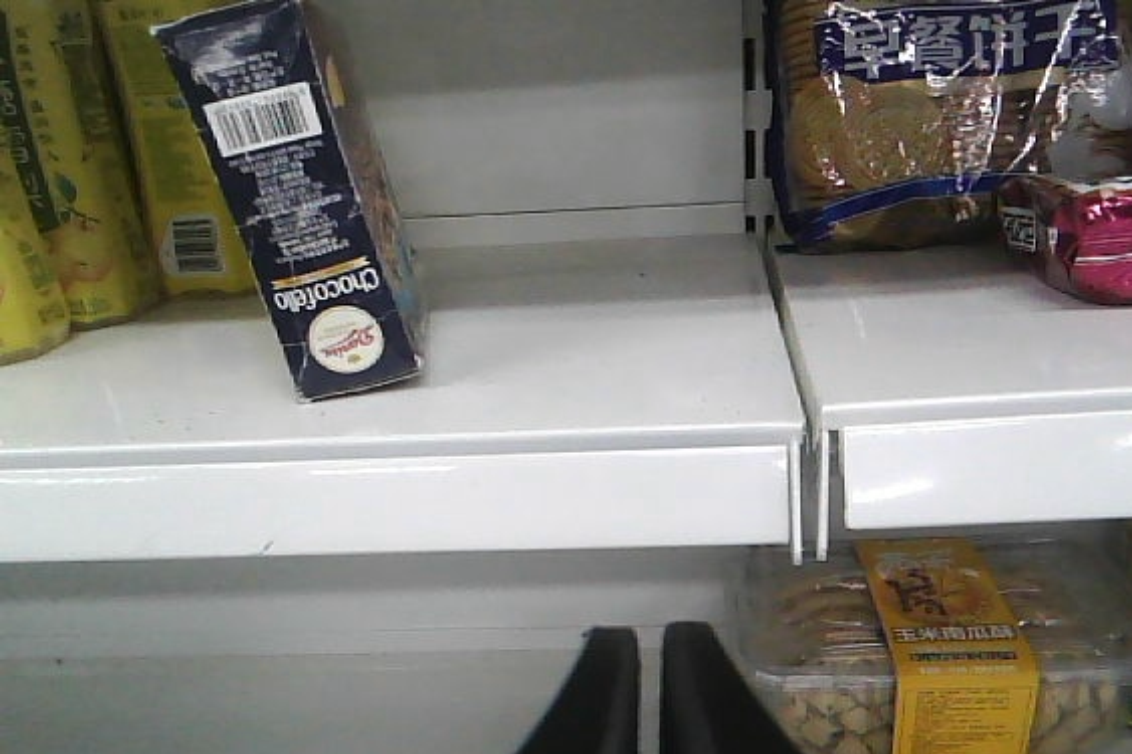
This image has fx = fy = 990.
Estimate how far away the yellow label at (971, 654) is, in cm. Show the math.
True size ≈ 7.1 cm
Edge pixels: (896, 665), (1027, 647)
Size in pixels = √((1027 − 896)² + (665 − 647)²) = 132 px
Depth = focal length × true size ÷ size in pixels = 990 × 7.1 ÷ 132 = 53.2 cm
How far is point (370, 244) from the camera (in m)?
0.32
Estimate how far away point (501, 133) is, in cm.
59.8
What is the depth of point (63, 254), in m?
0.45
